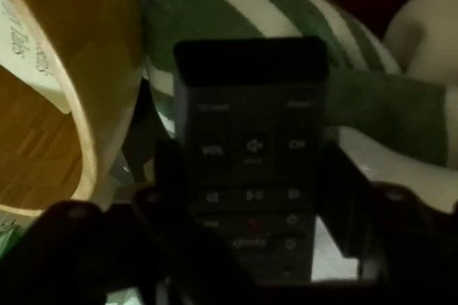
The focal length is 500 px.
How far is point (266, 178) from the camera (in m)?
0.15
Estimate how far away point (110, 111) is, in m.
0.20
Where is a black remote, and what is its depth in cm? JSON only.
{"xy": [249, 81], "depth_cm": 13.8}
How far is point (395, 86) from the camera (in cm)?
19.9
